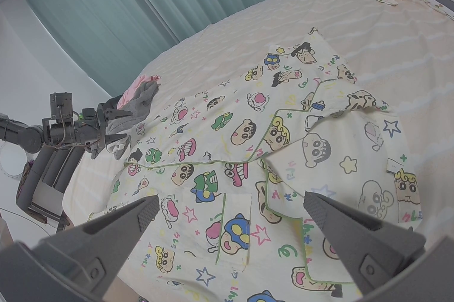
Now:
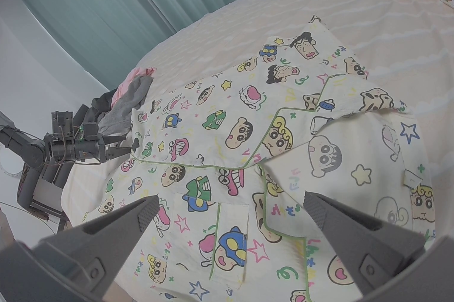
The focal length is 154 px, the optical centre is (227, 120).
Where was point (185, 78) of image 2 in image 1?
[191, 85]
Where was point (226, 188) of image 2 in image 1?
[231, 180]
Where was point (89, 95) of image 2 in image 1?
[93, 101]
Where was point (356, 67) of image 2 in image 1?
[347, 73]
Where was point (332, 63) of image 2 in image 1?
[326, 70]
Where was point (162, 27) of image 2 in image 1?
[165, 36]
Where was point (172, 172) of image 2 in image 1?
[182, 171]
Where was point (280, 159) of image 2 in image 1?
[278, 154]
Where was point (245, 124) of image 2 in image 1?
[250, 124]
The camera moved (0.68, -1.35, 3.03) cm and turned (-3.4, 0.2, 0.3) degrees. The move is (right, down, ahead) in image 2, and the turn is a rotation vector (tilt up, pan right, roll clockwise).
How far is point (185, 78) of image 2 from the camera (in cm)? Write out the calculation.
Same point in image 1: (191, 85)
Lens distortion: small
With the camera's turn undone = (191, 85) rotated by (3.4, -0.2, -0.3) degrees = (190, 75)
Shift in x = 190 − 185 = 5 px, too small to triangulate
Estimated depth ≈ 44.9 cm
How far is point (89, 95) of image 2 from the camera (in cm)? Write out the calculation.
Same point in image 1: (93, 101)
Lens distortion: too large to triangulate
Estimated depth ≈ 188.9 cm
